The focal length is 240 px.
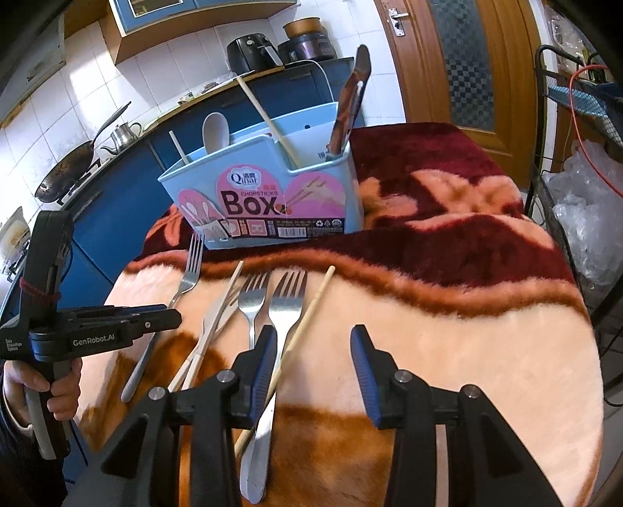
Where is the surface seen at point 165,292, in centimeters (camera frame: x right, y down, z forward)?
(-16.6, 2.5, 23.3)

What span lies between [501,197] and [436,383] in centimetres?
20.6

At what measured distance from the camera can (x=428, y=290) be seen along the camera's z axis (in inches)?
5.70

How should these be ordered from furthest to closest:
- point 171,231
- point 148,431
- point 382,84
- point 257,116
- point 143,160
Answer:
point 382,84
point 257,116
point 143,160
point 171,231
point 148,431

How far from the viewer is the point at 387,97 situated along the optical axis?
1.106 metres

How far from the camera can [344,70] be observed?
3.352ft

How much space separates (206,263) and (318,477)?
0.741 feet

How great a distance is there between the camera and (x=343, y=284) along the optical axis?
0.559 feet

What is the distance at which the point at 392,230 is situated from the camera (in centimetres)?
18.8

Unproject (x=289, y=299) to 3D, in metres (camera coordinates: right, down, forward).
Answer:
(-0.016, 0.020, 0.169)

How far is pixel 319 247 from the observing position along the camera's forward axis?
0.205 metres

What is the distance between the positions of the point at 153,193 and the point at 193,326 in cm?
66.0

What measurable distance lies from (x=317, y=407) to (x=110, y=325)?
0.465 feet

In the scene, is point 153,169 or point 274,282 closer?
point 274,282

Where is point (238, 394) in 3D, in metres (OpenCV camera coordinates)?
(-0.026, 0.043, 0.072)

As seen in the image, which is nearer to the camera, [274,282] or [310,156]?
[274,282]

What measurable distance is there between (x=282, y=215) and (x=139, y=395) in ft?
0.701

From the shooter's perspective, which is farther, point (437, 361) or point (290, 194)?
point (290, 194)

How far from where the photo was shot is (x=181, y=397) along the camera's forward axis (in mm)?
69

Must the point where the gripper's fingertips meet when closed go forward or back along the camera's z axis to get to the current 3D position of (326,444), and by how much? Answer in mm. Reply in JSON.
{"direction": "back", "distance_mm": 27}

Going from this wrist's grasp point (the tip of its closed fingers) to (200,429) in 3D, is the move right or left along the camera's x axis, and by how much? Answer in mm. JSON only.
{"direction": "left", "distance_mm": 33}

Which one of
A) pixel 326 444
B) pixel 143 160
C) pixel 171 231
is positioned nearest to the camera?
pixel 326 444

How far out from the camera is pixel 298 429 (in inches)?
4.42

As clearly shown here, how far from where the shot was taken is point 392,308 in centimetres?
14.6

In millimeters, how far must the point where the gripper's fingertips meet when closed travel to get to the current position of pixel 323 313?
32

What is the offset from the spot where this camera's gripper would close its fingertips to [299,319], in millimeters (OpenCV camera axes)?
(-10, -3, 32)
